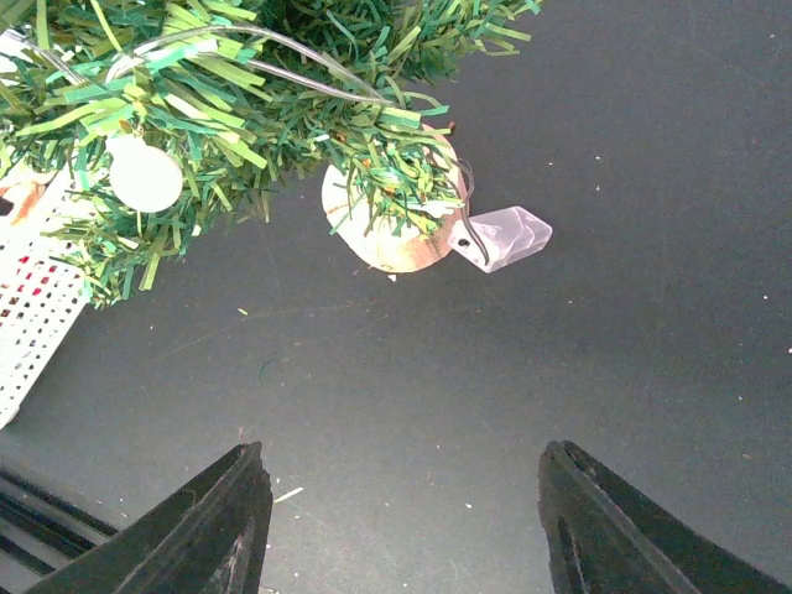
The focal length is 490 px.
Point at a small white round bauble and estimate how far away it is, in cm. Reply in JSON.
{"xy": [146, 180], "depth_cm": 11.4}
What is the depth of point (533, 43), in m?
0.381
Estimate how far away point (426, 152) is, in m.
0.136
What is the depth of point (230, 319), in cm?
38.3
